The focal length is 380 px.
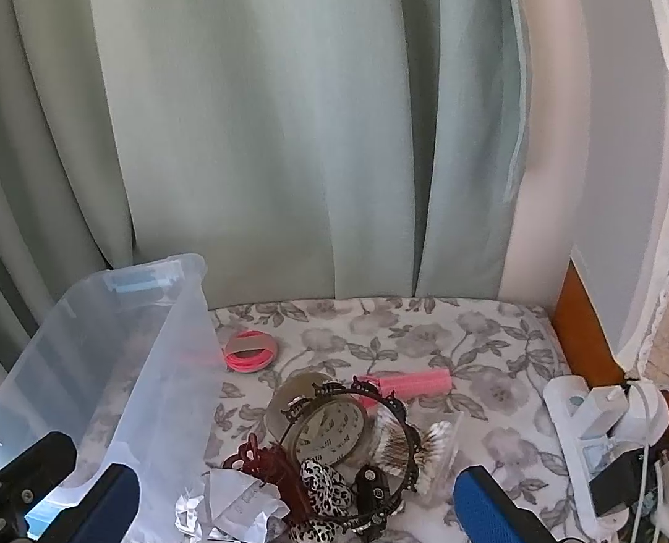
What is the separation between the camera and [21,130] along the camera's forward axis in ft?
1.15

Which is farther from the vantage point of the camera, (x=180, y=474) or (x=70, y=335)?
(x=70, y=335)

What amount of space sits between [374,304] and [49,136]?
0.52 m

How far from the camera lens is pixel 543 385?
404mm

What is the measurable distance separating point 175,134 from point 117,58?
11.7 cm

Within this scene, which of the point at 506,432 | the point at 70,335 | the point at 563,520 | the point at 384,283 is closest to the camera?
the point at 563,520

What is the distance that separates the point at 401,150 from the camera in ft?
1.30

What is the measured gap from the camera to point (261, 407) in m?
0.43

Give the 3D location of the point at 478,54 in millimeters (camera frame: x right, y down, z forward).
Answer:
(147, -225, 319)

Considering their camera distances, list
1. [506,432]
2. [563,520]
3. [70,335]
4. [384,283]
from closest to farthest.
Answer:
[563,520]
[506,432]
[70,335]
[384,283]

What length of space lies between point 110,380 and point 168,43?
468 millimetres

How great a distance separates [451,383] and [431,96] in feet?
1.07

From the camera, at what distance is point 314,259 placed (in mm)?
525

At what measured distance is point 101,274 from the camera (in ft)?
1.41

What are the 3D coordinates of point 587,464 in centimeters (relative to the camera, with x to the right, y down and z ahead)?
(26.1, 17.0, 28.1)

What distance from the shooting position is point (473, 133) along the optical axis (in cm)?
38.0

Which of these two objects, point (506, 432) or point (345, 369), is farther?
point (345, 369)

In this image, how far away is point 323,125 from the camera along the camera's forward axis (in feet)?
1.29

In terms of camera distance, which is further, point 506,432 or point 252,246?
point 252,246

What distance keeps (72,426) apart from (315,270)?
0.40 metres

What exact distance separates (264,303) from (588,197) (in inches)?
18.89

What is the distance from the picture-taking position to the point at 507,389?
0.41 meters

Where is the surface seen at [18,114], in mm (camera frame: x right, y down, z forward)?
(-388, -237, 338)
